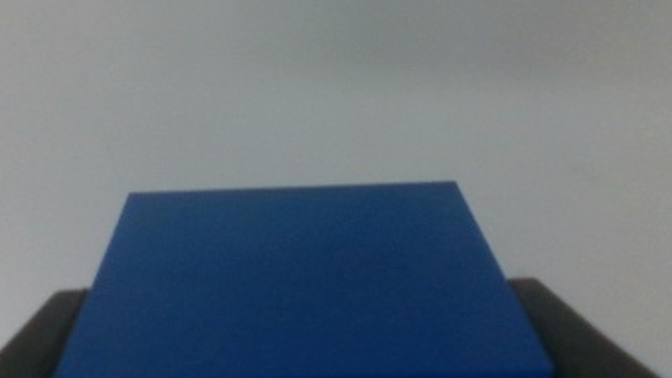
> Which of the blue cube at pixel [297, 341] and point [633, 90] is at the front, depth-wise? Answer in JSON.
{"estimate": "blue cube at pixel [297, 341]"}
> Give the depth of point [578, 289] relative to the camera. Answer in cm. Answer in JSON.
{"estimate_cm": 21.2}
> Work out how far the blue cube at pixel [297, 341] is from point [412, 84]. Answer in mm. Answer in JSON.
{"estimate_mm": 99}
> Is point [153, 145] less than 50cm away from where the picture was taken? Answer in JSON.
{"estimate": true}
